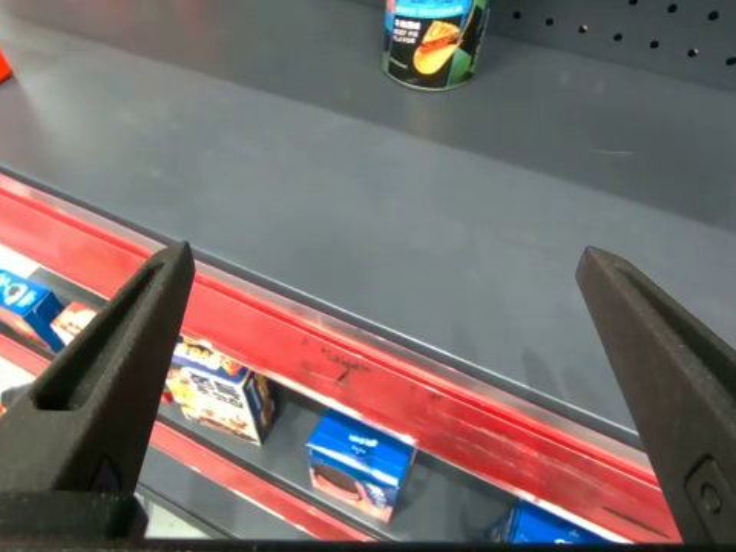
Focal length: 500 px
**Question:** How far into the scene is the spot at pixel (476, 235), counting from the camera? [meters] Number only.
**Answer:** 0.292

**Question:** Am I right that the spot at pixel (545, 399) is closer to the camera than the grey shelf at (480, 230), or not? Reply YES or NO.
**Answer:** YES

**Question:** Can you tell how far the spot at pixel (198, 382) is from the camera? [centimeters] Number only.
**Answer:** 53.5

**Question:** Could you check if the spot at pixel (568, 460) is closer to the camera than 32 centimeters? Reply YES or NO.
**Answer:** YES

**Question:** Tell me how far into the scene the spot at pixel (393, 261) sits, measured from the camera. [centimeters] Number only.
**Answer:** 27.5

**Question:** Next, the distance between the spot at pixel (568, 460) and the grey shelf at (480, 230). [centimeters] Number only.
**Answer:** 12.9

